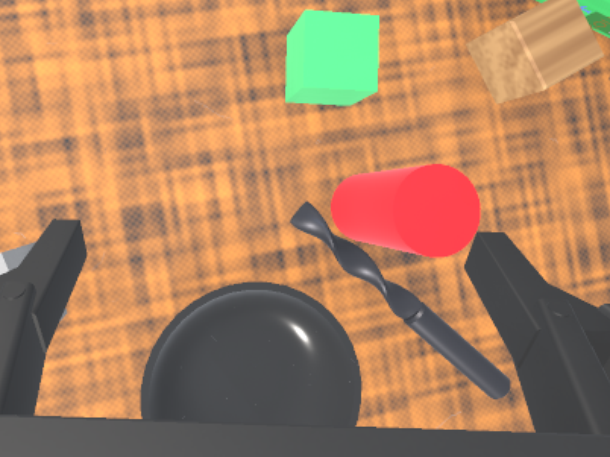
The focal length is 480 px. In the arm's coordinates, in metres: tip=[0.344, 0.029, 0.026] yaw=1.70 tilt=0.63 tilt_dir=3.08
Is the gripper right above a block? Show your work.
Block: at (333, 58)
Going straight down, the gripper lands at: (240, 229)
Offset right in the image ≈ 0.029 m
Offset up in the image ≈ 0.066 m
Image right, in the arm's axes = (cos(yaw), sin(yaw)) = (cos(1.70), sin(1.70)) = (-0.129, 0.992)
Image up, in the arm's axes = (-sin(yaw), cos(yaw)) = (-0.992, -0.129)
Move = offset right × image right + offset up × image up = 0.029 × (-0.129, 0.992) + 0.066 × (-0.992, -0.129) = (-0.069, 0.020) m
Target = tip + move = (0.344, 0.029) + (-0.069, 0.020) = (0.275, 0.049) m
Length of the move = √((-0.069)² + 0.020²) = 0.072 m
Lined up (within 0.02 m)? 0.072 ≥ 0.02, so no
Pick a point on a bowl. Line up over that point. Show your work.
Bowl: at (254, 362)
Going straight down, the gripper lands at: (240, 229)
Offset right in the image ≈ 0.007 m
Offset up in the image ≈ -0.053 m
Image right, in the arm's axes = (cos(yaw), sin(yaw)) = (cos(1.70), sin(1.70)) = (-0.129, 0.992)
Image up, in the arm's axes = (-sin(yaw), cos(yaw)) = (-0.992, -0.129)
Move = offset right × image right + offset up × image up = 0.007 × (-0.129, 0.992) + (-0.053) × (-0.992, -0.129) = (0.052, 0.014) m
Target = tip + move = (0.344, 0.029) + (0.052, 0.014) = (0.396, 0.043) m
Length of the move = √(0.052² + 0.014²) = 0.054 m
Lined up before the move (within 0.02 m)? 0.054 ≥ 0.02, so no
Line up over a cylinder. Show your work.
Cylinder: at (408, 210)
Going straight down, the gripper lands at: (240, 229)
Offset right in the image ≈ 0.044 m
Offset up in the image ≈ 0.010 m
Image right, in the arm's axes = (cos(yaw), sin(yaw)) = (cos(1.70), sin(1.70)) = (-0.129, 0.992)
Image up, in the arm's axes = (-sin(yaw), cos(yaw)) = (-0.992, -0.129)
Move = offset right × image right + offset up × image up = 0.044 × (-0.129, 0.992) + 0.010 × (-0.992, -0.129) = (-0.016, 0.042) m
Target = tip + move = (0.344, 0.029) + (-0.016, 0.042) = (0.328, 0.071) m
Length of the move = √((-0.016)² + 0.042²) = 0.045 m
Lined up before the move (within 0.02 m)? 0.045 ≥ 0.02, so no
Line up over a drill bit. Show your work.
Drill bit: at (407, 307)
Going straight down, the gripper lands at: (240, 229)
Offset right in the image ≈ 0.071 m
Offset up in the image ≈ -0.030 m
Image right, in the arm's axes = (cos(yaw), sin(yaw)) = (cos(1.70), sin(1.70)) = (-0.129, 0.992)
Image up, in the arm's axes = (-sin(yaw), cos(yaw)) = (-0.992, -0.129)
Move = offset right × image right + offset up × image up = 0.071 × (-0.129, 0.992) + (-0.030) × (-0.992, -0.129) = (0.021, 0.074) m
Target = tip + move = (0.344, 0.029) + (0.021, 0.074) = (0.365, 0.103) m
Length of the move = √(0.021² + 0.074²) = 0.077 m
Lined up before the move (within 0.02 m)? 0.077 ≥ 0.02, so no
